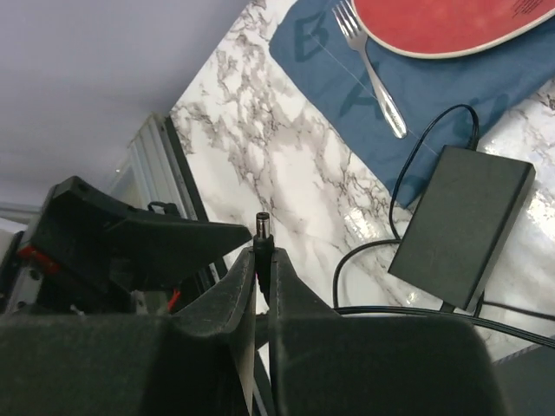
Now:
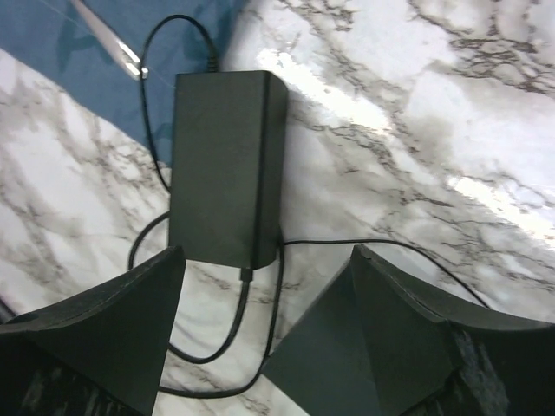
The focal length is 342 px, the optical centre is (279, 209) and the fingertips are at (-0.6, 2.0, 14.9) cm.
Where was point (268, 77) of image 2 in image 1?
[529, 168]
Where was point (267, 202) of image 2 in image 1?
[489, 262]
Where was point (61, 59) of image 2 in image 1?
[343, 107]
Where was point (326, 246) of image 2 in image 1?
[524, 316]
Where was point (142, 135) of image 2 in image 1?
[389, 178]
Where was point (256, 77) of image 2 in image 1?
[518, 165]
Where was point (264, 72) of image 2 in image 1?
[527, 163]
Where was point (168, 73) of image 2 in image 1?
[432, 140]
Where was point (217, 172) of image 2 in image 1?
[455, 225]
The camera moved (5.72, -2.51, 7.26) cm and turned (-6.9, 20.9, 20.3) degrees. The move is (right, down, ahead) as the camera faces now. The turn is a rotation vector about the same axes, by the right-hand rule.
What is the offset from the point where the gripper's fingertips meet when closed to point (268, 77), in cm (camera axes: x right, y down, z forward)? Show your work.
Same point in image 1: (529, 168)
Lens distortion: small
Corrected for the turn = (529, 168) rotated by (6.9, -20.9, -20.3) degrees = (348, 82)
Disparity in x = 348 - 268 = 80 px
Pixels from centre = 348 - 279 = 69 px
Depth = (focal length × move right - pixels from centre × move ahead) / disparity = (342 × 5.72 - 69 × 7.26) / 80 = (1956.24 - 500.94) / 80 = 1455.3 / 80 = 18.2 cm
Right of the camera = (x - centre x) × depth / focal length = (268 - 279) × 18.2 / 342 = -0.6 cm
Down from the camera = (y - centre y) × depth / focal length = (77 - 209) × 18.2 / 342 = -7.0 cm
From the fingertips = (right, down, depth) - fingertips = (-0.6, -7.0, 18.2) - (-0.6, 2.0, 14.9) = (0.0, -9.0, 3.3) cm
Would closing now pinch that exact spot? no
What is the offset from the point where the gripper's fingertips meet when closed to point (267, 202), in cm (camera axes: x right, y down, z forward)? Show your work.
Same point in image 1: (489, 262)
Lens distortion: small
Corrected for the turn = (489, 262) rotated by (6.9, -20.9, -20.3) degrees = (343, 171)
Disparity in x = 343 - 267 = 76 px
Pixels from centre = 343 - 279 = 64 px
Depth = (focal length × move right - pixels from centre × move ahead) / disparity = (342 × 5.72 - 64 × 7.26) / 76 = (1956.24 - 464.64) / 76 = 1491.6 / 76 = 19.6 cm
Right of the camera = (x - centre x) × depth / focal length = (267 - 279) × 19.6 / 342 = -0.7 cm
Down from the camera = (y - centre y) × depth / focal length = (202 - 209) × 19.6 / 342 = -0.4 cm
From the fingertips = (right, down, depth) - fingertips = (-0.7, -0.4, 19.6) - (-0.6, 2.0, 14.9) = (-0.1, -2.4, 4.7) cm
Would closing now pinch that exact spot? no
